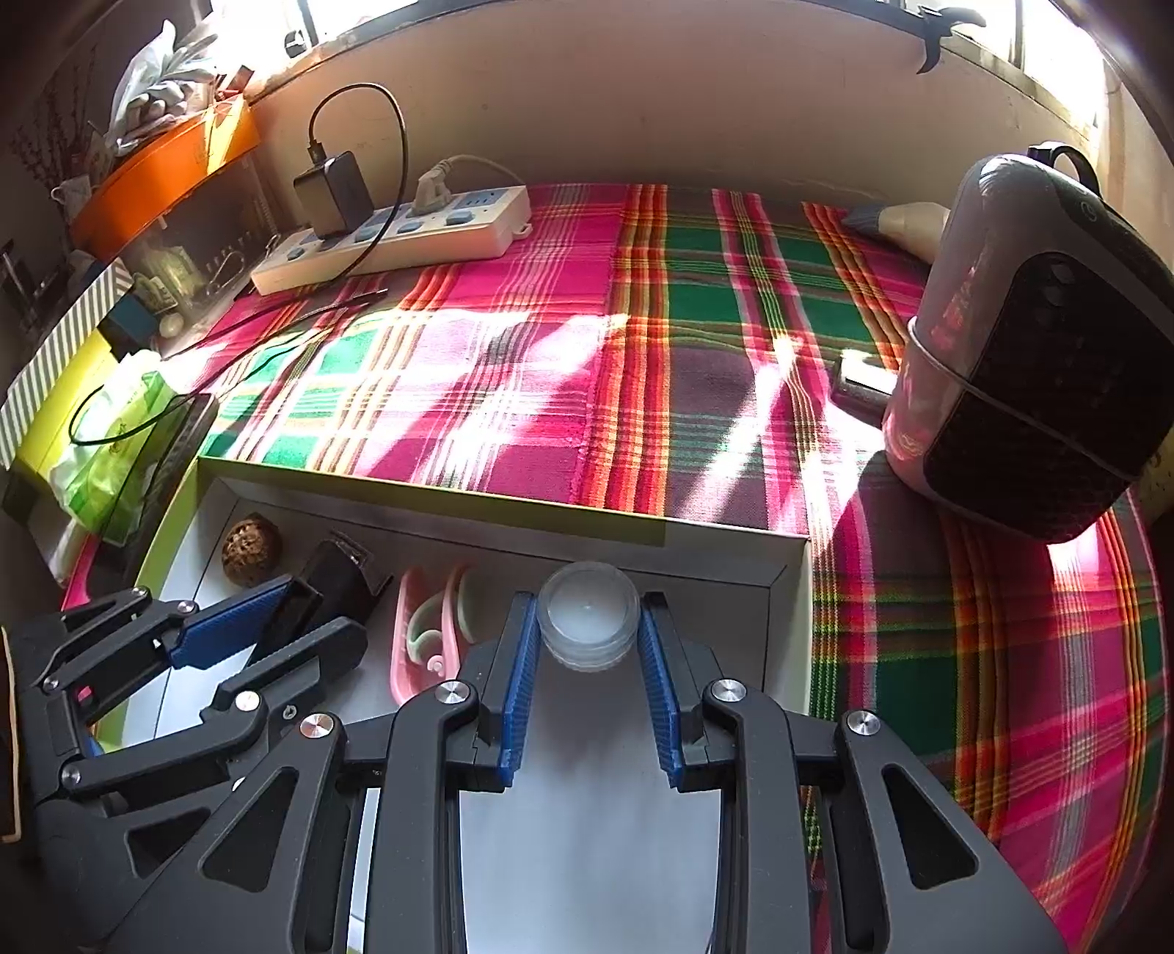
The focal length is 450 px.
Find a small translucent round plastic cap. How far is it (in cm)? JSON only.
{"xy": [588, 607], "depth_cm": 11.5}
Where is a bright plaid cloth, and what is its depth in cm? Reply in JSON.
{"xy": [646, 352], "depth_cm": 19.6}
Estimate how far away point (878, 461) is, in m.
0.153
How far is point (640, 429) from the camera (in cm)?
17.3
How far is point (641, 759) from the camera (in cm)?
11.0
